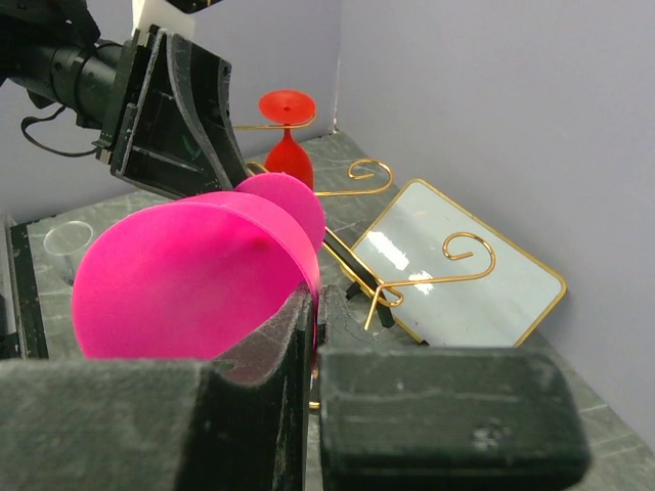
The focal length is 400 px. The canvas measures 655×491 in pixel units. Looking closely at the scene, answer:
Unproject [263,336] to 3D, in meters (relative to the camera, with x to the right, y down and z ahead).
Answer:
(-0.016, 0.021, 0.092)

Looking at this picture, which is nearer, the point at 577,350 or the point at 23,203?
the point at 577,350

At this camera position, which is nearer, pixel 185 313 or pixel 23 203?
pixel 185 313

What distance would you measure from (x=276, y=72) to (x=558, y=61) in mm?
547

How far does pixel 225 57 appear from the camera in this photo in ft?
2.51

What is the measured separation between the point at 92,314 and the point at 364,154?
0.86 meters

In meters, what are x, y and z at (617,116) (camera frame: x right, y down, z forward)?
(0.326, -0.146, 0.460)

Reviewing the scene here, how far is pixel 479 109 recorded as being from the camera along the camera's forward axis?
0.63m

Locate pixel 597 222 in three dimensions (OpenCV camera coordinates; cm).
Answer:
(34.7, -2.7, 52.8)

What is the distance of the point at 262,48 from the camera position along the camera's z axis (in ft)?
2.59

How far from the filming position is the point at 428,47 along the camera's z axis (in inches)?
26.35

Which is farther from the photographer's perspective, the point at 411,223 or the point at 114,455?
the point at 411,223

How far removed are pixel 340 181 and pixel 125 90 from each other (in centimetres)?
65.4

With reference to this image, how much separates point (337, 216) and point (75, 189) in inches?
20.48

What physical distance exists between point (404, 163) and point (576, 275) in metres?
0.40

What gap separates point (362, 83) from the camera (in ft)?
2.84

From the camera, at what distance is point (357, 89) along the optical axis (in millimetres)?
891

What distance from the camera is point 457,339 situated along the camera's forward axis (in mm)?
610

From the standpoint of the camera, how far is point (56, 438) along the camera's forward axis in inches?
1.16

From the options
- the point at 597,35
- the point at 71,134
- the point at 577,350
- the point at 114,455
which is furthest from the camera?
the point at 71,134

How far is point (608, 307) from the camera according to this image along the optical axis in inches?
21.91

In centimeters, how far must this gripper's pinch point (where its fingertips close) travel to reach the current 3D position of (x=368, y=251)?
54.7

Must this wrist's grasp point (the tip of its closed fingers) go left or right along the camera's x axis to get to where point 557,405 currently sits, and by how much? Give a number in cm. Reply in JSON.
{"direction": "right", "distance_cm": 2.1}

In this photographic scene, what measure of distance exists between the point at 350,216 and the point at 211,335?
2.176 ft

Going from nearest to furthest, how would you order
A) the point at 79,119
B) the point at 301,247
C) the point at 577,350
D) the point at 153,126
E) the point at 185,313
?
the point at 301,247
the point at 185,313
the point at 153,126
the point at 79,119
the point at 577,350

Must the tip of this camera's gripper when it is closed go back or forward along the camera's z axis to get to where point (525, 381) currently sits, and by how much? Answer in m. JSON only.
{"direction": "back", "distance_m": 0.116}

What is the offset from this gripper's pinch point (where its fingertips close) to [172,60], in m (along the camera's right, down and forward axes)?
(-0.096, -0.128, 0.095)
